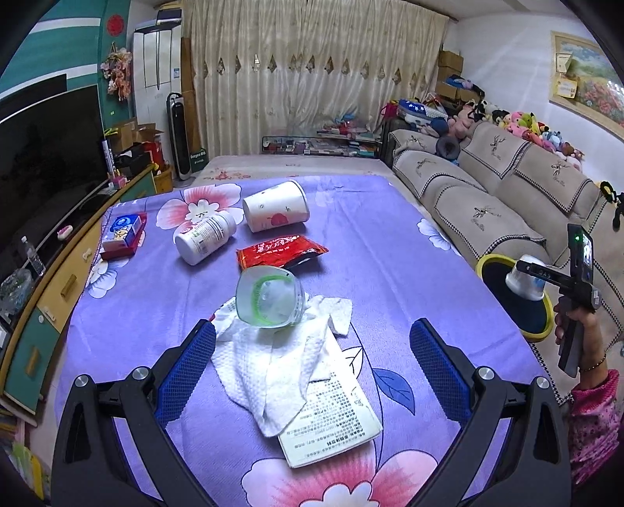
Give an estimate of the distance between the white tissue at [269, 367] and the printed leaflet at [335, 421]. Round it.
~7 cm

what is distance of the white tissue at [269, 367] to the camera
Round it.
~17 cm

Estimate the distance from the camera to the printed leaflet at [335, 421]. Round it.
~15 cm

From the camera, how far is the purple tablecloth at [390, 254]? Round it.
~34 cm

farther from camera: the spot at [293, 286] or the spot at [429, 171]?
The spot at [429, 171]

